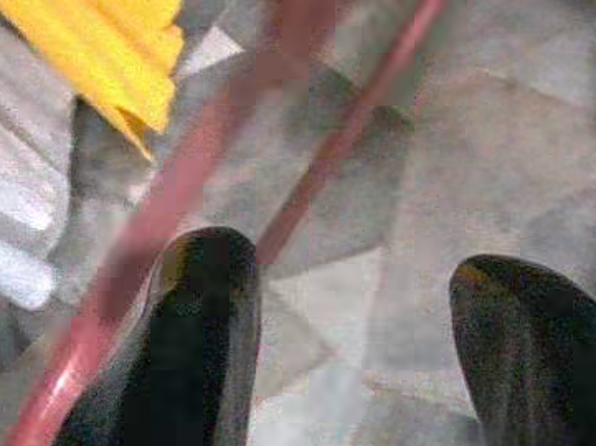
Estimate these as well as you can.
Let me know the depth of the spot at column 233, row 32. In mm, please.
Roughly 1216 millimeters.
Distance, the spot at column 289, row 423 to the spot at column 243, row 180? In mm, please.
Roughly 382 millimeters.
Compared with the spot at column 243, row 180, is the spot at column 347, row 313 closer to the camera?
Yep.
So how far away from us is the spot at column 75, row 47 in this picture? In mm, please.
Roughly 832 millimeters.
